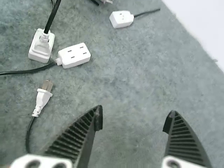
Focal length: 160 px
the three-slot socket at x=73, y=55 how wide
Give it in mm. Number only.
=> 33
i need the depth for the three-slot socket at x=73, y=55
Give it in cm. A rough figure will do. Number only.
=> 26
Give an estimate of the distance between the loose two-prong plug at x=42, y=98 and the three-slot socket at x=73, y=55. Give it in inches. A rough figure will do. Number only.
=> 3
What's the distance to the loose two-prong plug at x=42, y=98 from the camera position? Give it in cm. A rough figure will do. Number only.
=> 22
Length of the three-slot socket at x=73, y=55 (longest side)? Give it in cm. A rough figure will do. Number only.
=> 5
